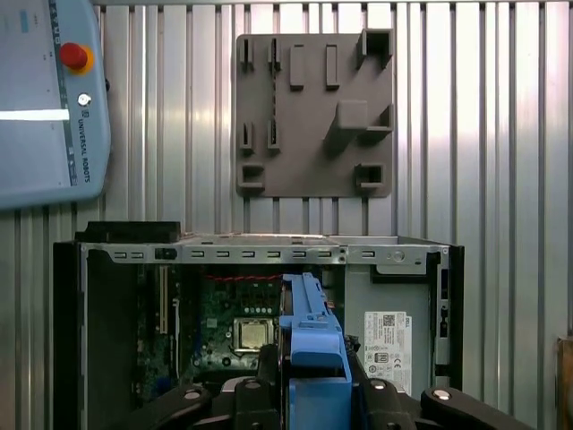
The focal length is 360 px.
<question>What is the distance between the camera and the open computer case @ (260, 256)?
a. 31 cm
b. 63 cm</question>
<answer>a. 31 cm</answer>
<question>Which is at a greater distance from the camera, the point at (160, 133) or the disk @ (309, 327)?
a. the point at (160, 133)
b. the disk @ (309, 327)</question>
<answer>a. the point at (160, 133)</answer>
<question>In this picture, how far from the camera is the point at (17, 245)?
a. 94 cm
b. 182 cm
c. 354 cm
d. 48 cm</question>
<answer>d. 48 cm</answer>
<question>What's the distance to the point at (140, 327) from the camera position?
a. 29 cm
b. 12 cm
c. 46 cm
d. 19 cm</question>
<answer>c. 46 cm</answer>
